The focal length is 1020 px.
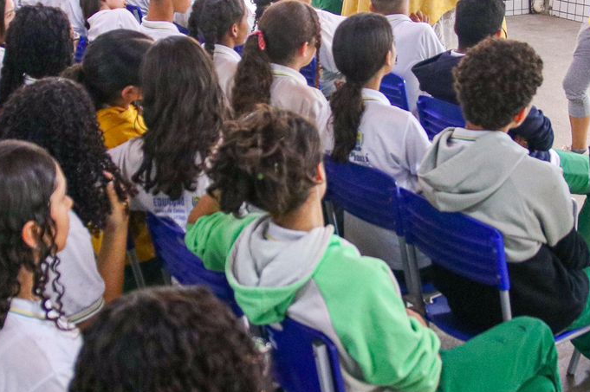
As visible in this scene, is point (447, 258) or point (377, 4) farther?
point (377, 4)

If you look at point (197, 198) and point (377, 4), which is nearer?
point (197, 198)

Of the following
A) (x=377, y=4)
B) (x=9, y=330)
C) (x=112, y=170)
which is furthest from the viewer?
(x=377, y=4)

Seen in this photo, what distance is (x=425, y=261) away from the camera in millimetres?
3194

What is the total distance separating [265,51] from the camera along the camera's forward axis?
3.53 meters

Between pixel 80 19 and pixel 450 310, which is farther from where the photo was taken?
pixel 80 19

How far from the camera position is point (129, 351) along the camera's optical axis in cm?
121

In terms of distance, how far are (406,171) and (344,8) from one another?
3625 millimetres

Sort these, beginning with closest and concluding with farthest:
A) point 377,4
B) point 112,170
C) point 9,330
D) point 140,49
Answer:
point 9,330 < point 112,170 < point 140,49 < point 377,4

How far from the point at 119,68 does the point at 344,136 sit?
0.71 m

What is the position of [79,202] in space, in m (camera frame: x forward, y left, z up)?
(2.50, 0.52, -0.01)

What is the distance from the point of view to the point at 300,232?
6.58ft

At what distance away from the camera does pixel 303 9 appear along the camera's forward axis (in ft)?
11.3

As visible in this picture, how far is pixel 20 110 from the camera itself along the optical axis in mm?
2515

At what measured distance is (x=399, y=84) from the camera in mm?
4075

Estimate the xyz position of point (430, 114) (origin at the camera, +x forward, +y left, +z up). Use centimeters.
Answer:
(387, -52, 31)

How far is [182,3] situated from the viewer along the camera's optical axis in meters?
4.52

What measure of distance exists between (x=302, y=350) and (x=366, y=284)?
0.18m

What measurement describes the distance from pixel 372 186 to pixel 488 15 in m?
1.49

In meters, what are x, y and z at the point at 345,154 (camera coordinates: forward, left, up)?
(3.10, -0.15, 0.13)

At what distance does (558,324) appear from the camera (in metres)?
2.67

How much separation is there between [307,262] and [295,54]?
1.67 metres

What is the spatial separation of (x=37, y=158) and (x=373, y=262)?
0.65m
